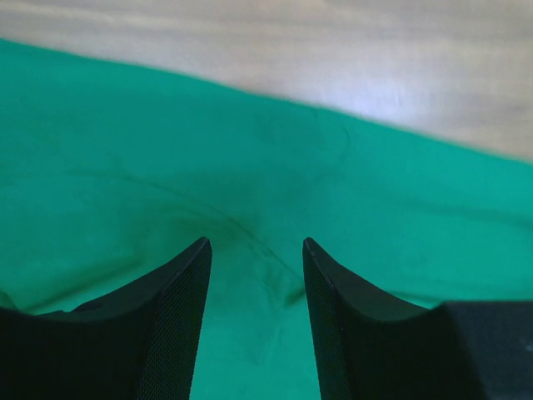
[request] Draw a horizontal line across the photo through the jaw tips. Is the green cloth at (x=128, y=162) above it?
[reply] Yep
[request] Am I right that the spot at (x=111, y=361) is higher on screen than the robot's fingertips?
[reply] Nope
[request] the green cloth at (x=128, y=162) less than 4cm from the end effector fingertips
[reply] Nope
